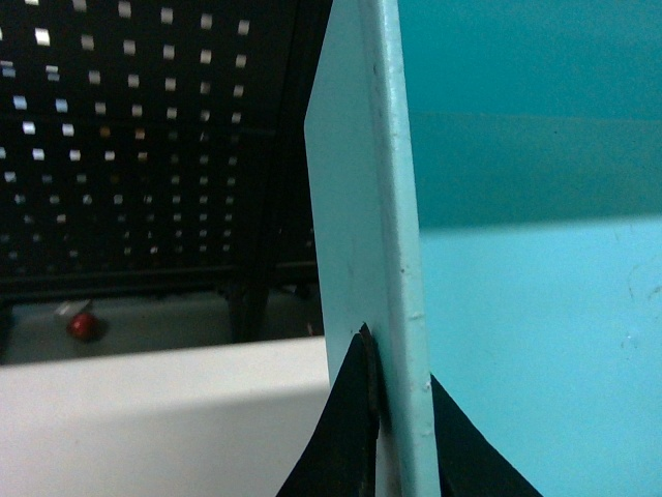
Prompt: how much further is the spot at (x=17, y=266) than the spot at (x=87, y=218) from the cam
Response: 10.5 cm.

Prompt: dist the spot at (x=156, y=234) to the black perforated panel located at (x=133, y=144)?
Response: roughly 12.0 cm

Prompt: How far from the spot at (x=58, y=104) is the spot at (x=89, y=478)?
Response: 38.9 cm or so.

